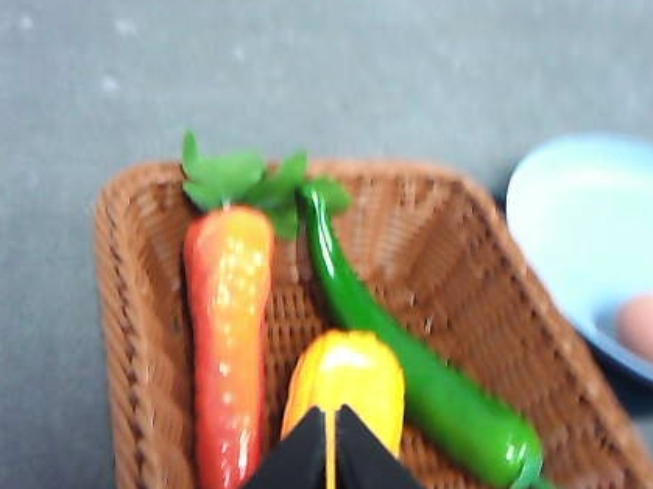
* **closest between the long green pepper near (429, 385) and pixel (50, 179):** long green pepper near (429, 385)
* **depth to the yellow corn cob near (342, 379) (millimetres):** 275
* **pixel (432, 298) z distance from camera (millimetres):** 374
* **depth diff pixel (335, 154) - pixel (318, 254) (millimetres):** 134
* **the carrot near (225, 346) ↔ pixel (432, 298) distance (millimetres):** 132
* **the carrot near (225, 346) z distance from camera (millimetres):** 284
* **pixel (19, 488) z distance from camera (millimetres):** 280
